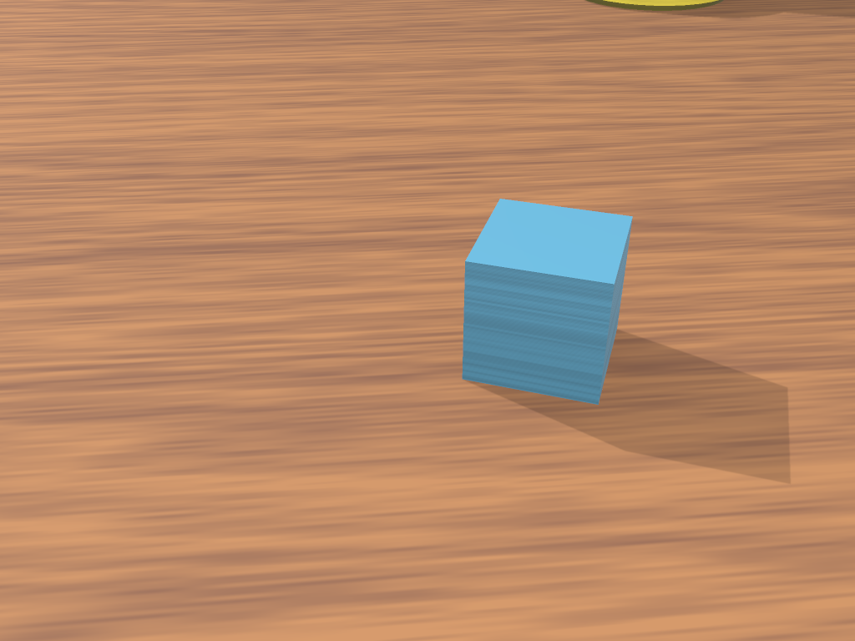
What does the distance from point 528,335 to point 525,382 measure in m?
0.015

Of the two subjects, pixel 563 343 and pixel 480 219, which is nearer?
pixel 563 343

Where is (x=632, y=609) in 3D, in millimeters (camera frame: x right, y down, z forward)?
(41, 58, 179)

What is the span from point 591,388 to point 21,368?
154 millimetres

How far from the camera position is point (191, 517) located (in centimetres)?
20.0

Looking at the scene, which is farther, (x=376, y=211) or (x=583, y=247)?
(x=376, y=211)

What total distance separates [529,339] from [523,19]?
1.165 feet

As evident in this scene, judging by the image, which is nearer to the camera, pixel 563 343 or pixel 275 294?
pixel 563 343

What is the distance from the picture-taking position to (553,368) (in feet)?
0.757

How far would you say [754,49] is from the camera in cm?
48.3

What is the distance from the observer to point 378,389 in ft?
0.782

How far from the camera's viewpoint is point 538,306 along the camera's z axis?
0.222m

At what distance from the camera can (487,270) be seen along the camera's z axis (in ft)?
0.725

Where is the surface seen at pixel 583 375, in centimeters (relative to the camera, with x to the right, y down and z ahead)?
(4.0, 1.4, 22.9)

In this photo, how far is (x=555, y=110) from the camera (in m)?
0.408

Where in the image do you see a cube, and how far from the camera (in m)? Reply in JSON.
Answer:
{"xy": [544, 299], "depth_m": 0.221}

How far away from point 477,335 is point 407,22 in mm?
344

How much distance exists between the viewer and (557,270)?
0.218 metres
